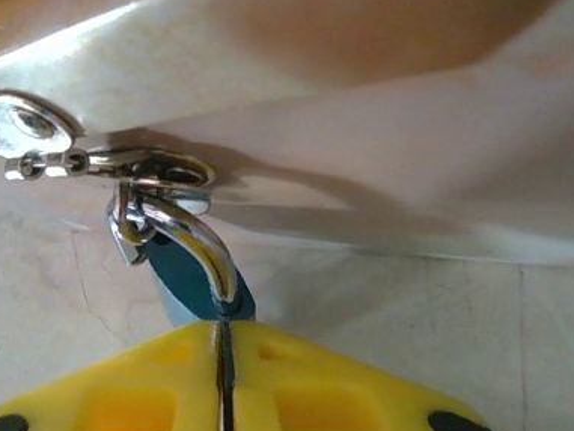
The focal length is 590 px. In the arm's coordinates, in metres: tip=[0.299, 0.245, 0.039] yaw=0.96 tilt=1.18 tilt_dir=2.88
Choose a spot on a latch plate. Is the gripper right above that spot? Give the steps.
Latch plate: pixel (11, 124)
Where the gripper would land: (328, 381)
Gap right in the image ~ 0.011 m, after correcting for the viewing angle (in raw pixels, the point is left of the landing spot)
Gap up in the image ~ 0.014 m
Image right, in the arm's axes = (cos(yaw), sin(yaw)) = (cos(0.96), sin(0.96)) = (0.574, 0.819)
Image up, in the arm's axes = (-sin(yaw), cos(yaw)) = (-0.819, 0.574)
Move = gap right * image right + gap up * image up = 0.011 * (0.574, 0.819) + 0.014 * (-0.819, 0.574) = (-0.005, 0.017) m
Goal = tip + move = (0.299, 0.245) + (-0.005, 0.017) = (0.294, 0.262) m
Length of the move = sqrt((-0.005)**2 + 0.017**2) = 0.018 m
Lined up (within 0.02 m)? 0.018 < 0.02, so yes
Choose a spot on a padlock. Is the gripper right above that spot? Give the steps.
Padlock: pixel (192, 285)
Where the gripper would land: (328, 381)
Gap right in the image ~ -0.004 m
Gap up in the image ~ 0.011 m
Image right, in the arm's axes = (cos(yaw), sin(yaw)) = (cos(0.96), sin(0.96)) = (0.574, 0.819)
Image up, in the arm's axes = (-sin(yaw), cos(yaw)) = (-0.819, 0.574)
Move = gap right * image right + gap up * image up = -0.004 * (0.574, 0.819) + 0.011 * (-0.819, 0.574) = (-0.011, 0.003) m
Goal = tip + move = (0.299, 0.245) + (-0.011, 0.003) = (0.288, 0.248) m
Length of the move = sqrt((-0.011)**2 + 0.003**2) = 0.011 m
Lined up (within 0.02 m)? 0.011 < 0.02, so yes
